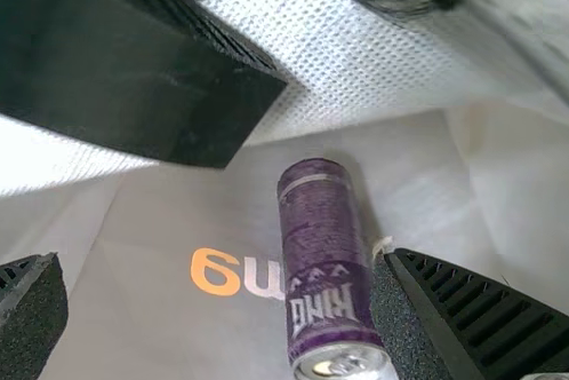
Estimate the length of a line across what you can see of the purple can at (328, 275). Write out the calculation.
Real size ≈ 4.8 cm
Endpoints: (285, 284), (367, 268)
Size in the image = sqrt((367 - 285)^2 + (284 - 268)^2) = 84 px
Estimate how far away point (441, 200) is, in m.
0.34
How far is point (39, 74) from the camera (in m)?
0.06
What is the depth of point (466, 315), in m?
0.09
